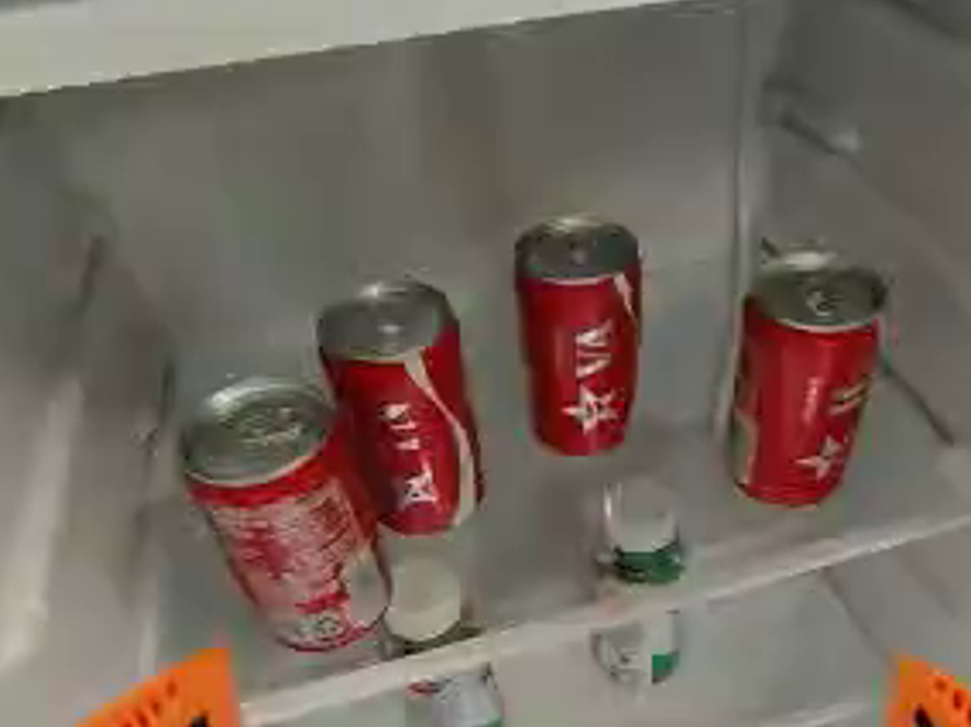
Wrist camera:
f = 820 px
Prompt: Compared to 2 centimetres, is the red can at x=578, y=265 wider?
Response: Yes.

Prompt: How long do you think the red can at x=578, y=265 is (cm)? Round it. Say it as you would aloud.
Response: Eleven centimetres.

Prompt: Give the depth of the red can at x=578, y=265 relative to the camera. In cm, please. Round it. Say it as you would aloud.
Response: Thirty-five centimetres.

